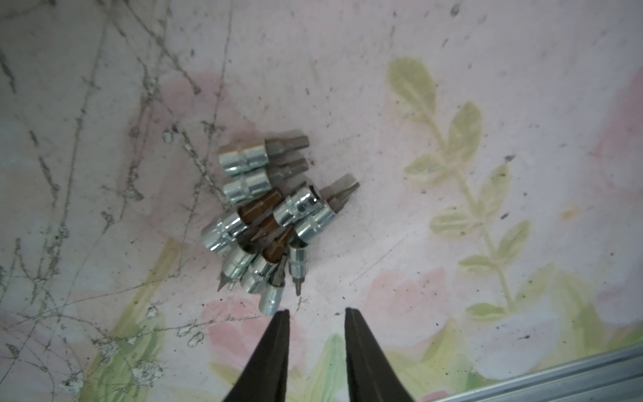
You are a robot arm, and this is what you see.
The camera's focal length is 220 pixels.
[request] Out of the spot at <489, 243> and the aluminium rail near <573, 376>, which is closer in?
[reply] spot at <489, 243>
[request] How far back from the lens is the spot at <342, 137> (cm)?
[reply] 9.2
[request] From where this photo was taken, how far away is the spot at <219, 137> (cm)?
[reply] 8.9
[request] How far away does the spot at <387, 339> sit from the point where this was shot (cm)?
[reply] 14.6
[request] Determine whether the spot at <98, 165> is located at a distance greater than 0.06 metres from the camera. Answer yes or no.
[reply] Yes.
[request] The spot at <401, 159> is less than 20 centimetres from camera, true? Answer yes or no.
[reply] Yes.
